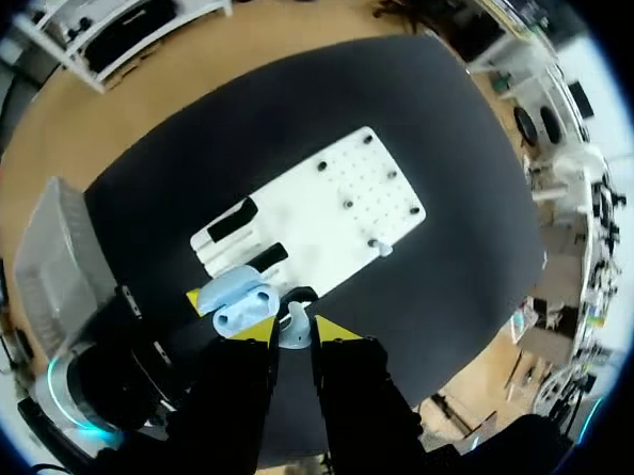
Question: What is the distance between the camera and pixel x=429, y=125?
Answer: About 319 millimeters

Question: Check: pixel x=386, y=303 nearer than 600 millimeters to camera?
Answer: Yes

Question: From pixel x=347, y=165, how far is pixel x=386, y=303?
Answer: About 199 millimeters

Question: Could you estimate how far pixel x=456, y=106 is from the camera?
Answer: About 332 millimeters

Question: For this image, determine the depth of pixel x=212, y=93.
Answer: About 274 millimeters

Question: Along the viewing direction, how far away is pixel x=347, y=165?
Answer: About 293 millimeters

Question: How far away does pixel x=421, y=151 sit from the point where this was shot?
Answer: About 314 millimeters

